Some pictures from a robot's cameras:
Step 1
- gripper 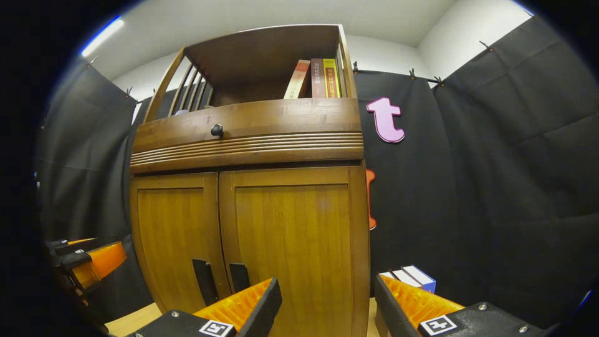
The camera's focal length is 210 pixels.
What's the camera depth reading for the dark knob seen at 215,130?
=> The estimated depth of the dark knob seen at 215,130 from the camera is 37.5 cm.
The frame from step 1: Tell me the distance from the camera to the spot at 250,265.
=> From the lens, the spot at 250,265 is about 34.7 cm away.
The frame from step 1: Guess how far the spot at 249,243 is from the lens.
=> The depth at the spot at 249,243 is 35.7 cm.
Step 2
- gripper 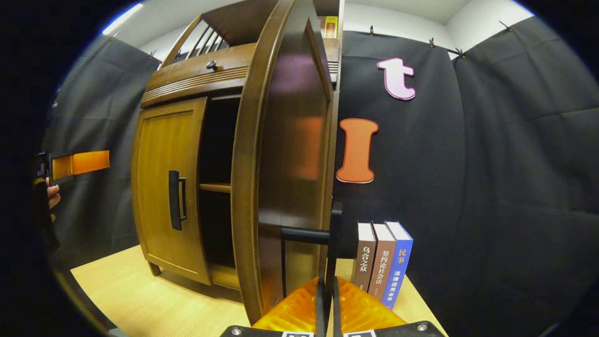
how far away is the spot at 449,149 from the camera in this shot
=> From where the picture was taken, the spot at 449,149 is about 74.3 cm away.
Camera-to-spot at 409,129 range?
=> Judging by eye, the spot at 409,129 is 78.3 cm from the camera.
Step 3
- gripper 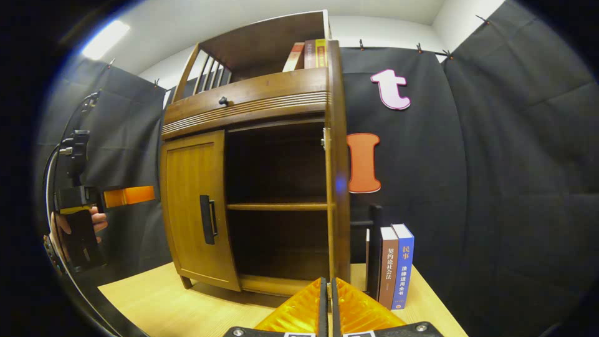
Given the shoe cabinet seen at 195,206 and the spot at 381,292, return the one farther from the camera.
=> From the camera's viewpoint, the farther of the shoe cabinet seen at 195,206 and the spot at 381,292 is the shoe cabinet seen at 195,206.
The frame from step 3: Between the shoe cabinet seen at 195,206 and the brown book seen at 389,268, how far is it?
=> The brown book seen at 389,268 and the shoe cabinet seen at 195,206 sit about 58.3 cm from each other.
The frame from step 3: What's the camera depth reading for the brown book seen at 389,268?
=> The range from the camera to the brown book seen at 389,268 is 40.7 cm.
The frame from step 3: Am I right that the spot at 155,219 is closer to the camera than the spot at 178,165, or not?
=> nope
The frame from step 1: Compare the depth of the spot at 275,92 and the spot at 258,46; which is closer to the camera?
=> Checking the spot at 275,92 against the spot at 258,46, the one with less depth is the spot at 258,46.
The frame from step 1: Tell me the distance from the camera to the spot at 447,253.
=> Seen from the camera, the spot at 447,253 lies at a depth of 72.2 cm.
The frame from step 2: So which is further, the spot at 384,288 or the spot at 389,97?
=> Depth comparison of the spot at 384,288 and the spot at 389,97: the farther is the spot at 389,97.
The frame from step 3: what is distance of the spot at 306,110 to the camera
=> Seen from the camera, the spot at 306,110 lies at a depth of 45.7 cm.
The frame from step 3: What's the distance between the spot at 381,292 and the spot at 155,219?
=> The real-world distance between the spot at 381,292 and the spot at 155,219 is approximately 140.0 cm.
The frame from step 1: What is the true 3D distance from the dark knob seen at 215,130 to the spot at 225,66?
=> Going straight from the dark knob seen at 215,130 to the spot at 225,66 covers 57.3 cm.
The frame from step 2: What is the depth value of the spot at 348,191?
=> The camera is separated from the spot at 348,191 by 81.6 cm.
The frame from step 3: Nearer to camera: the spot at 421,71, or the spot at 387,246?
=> Of the spot at 421,71 and the spot at 387,246, the shallower in depth is the spot at 387,246.
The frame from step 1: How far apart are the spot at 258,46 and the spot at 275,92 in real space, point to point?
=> The actual distance between the spot at 258,46 and the spot at 275,92 is close to 26.9 cm.
